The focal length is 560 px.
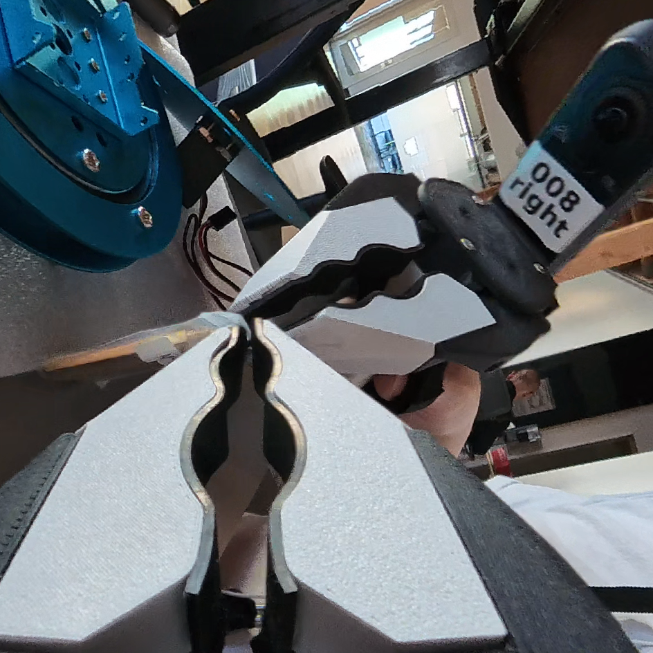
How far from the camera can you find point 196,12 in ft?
2.341

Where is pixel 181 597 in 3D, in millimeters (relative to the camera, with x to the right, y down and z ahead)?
(-18, 34, 65)

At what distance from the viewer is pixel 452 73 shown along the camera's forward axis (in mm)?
1650

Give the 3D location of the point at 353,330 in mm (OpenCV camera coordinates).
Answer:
(7, 3, 171)

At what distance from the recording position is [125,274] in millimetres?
205

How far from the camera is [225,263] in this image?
0.308 meters

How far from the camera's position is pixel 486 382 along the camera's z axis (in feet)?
13.452

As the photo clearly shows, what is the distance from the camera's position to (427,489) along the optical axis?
0.279 feet

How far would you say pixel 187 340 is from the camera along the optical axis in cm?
14.1

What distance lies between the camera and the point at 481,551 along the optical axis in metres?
0.075

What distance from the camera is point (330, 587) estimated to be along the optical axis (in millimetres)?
67
